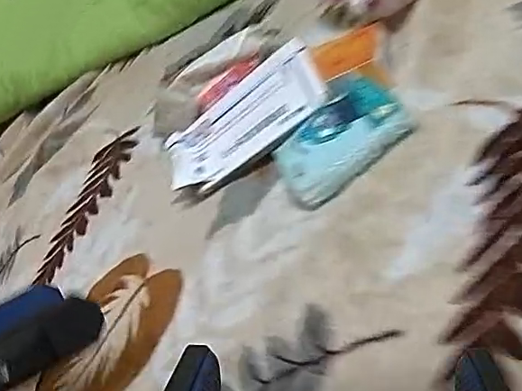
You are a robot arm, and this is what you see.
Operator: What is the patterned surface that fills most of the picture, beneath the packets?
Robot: A leaf-patterned bed cover or blanket
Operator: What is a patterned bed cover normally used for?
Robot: Covering a bed
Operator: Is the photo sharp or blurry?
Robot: Somewhat blurry
Operator: Let me know the length of the teal packet at (346,139). No need to be exact.
Robot: Maybe 3 inches.
Operator: Need to know the nearer one: the object at (251,116) or the teal packet at (346,139).
Robot: The teal packet.
